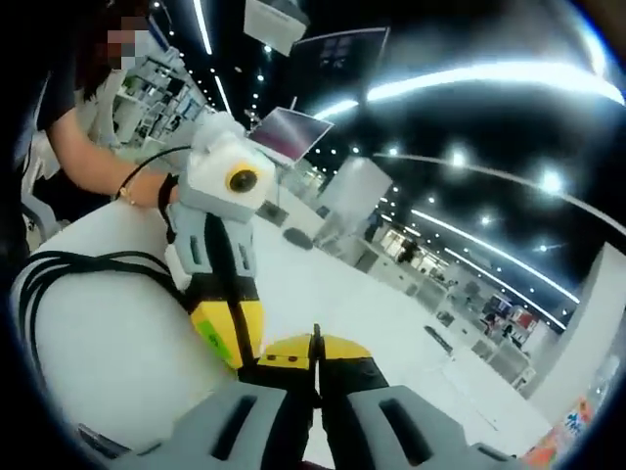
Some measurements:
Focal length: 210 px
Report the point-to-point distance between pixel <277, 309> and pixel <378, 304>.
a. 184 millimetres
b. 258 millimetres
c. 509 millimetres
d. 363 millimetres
d
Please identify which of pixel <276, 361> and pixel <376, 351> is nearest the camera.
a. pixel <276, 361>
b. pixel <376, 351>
a
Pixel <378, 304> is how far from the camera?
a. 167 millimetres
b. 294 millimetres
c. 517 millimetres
c
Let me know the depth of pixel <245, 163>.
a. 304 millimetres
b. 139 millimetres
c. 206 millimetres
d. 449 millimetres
b
